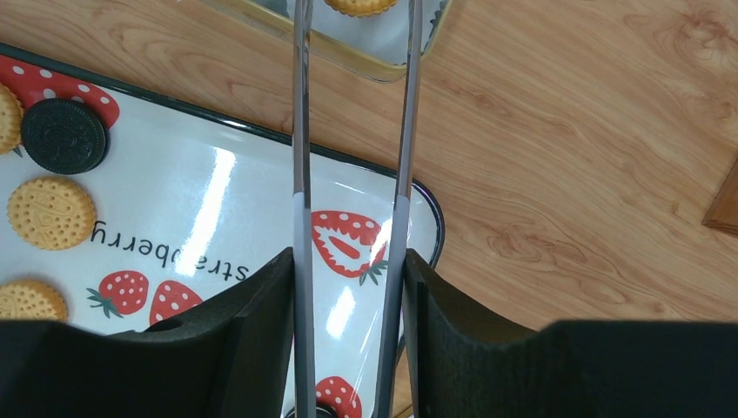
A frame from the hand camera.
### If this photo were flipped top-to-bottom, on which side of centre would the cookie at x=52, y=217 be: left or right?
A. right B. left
B.

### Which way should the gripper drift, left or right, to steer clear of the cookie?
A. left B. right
B.

